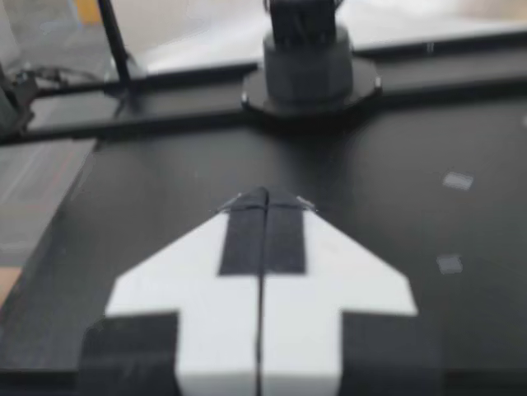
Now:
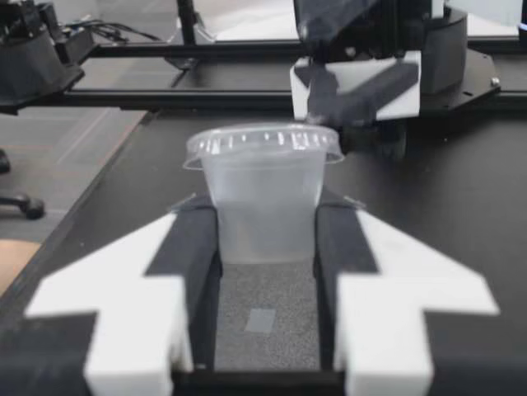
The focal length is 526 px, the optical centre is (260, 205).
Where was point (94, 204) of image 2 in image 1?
[67, 220]
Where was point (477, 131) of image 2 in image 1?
[368, 124]
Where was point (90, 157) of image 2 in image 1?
[34, 194]
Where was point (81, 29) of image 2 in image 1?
[25, 75]
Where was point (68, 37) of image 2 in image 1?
[16, 85]
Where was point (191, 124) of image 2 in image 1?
[138, 147]
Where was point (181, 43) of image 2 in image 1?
[117, 79]
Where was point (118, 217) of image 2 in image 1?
[90, 228]
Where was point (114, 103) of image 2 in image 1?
[67, 136]
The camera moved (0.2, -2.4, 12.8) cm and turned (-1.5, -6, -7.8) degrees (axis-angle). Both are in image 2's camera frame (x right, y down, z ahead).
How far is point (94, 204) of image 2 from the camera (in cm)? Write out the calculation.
Same point in image 1: (67, 220)
Lens distortion: small
Without the rotation = (67, 220) rotated by (1.5, 6, 7.8) degrees = (128, 184)
Shift in x = 128 - 94 = 34 px
Pixels from centre = 128 - 260 = -132 px
Depth = (focal length * move right - pixels from centre * move ahead) / shift = (526 * 0.2 - (-132) * 12.8) / 34 = (105.2 - (-1689.6)) / 34 = 1794.8 / 34 = 52.8 cm
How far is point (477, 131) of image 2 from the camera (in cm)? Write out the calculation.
Same point in image 1: (368, 124)
Lens distortion: small
Without the rotation = (368, 124) rotated by (1.5, 6, 7.8) degrees = (439, 127)
Shift in x = 439 - 477 = -38 px
Pixels from centre = 439 - 260 = 179 px
Depth = (focal length * move right - pixels from centre * move ahead) / shift = (526 * 0.2 - 179 * 12.8) / (-38) = (105.2 - 2291.2) / (-38) = -2186 / (-38) = 57.5 cm
